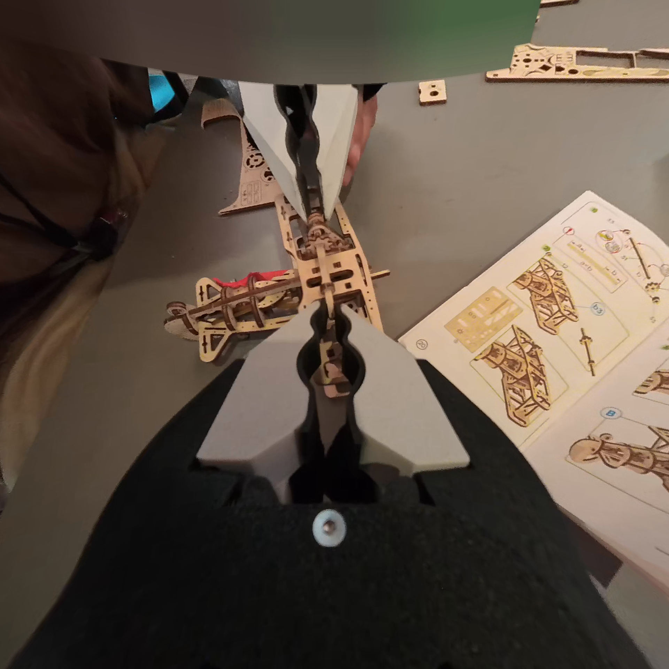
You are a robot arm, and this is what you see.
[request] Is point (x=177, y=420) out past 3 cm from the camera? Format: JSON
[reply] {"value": true}
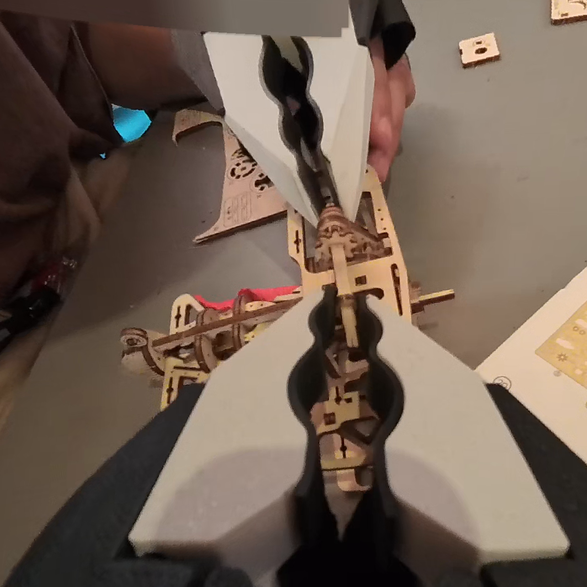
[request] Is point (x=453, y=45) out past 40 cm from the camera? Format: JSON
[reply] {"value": false}
